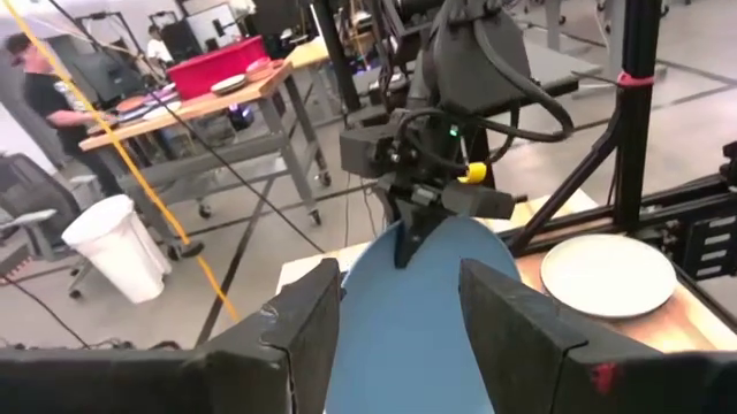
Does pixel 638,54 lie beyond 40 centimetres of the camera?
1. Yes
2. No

1

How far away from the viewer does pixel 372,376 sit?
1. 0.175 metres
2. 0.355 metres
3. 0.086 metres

2

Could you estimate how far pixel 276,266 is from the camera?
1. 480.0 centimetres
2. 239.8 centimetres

2

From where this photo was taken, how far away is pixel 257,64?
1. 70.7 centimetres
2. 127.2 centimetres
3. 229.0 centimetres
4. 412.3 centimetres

3

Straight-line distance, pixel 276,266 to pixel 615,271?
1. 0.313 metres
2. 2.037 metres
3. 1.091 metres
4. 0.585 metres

2

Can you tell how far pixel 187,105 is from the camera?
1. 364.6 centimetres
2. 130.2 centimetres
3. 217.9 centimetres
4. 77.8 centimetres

3

